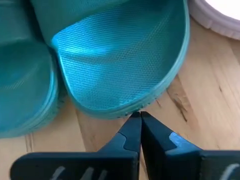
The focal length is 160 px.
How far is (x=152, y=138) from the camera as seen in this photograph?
0.073m

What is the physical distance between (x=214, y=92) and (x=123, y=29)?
81mm

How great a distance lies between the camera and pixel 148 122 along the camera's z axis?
0.086 m

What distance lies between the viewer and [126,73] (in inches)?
4.40

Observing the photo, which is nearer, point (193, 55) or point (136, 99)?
point (136, 99)

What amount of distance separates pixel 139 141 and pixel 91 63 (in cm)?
7.2

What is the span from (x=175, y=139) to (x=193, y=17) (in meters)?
0.103

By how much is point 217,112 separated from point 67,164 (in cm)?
11.3

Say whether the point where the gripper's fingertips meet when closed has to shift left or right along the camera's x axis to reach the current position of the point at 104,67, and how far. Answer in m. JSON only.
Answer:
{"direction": "left", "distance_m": 0.025}

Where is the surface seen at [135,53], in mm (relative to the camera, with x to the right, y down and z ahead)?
(11, -26, 114)

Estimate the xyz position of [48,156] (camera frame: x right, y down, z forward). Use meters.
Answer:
(-0.016, 0.015, 0.036)

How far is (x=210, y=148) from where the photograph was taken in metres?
0.111

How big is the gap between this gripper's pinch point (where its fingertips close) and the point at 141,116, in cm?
1.4

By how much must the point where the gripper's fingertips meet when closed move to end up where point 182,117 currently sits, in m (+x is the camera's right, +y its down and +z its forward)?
(0.032, 0.001, 0.010)

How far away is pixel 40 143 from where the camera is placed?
0.140 meters

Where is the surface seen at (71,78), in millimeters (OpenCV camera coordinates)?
(-34, -8, 118)

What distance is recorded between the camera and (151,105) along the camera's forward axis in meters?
0.125

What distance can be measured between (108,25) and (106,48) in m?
0.017

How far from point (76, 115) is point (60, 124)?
1.6cm

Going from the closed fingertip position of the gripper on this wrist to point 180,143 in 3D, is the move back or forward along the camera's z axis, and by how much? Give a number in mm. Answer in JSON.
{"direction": "back", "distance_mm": 45}

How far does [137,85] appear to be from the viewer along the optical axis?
0.107 metres

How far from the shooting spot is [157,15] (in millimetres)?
113

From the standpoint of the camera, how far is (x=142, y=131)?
8.6 cm
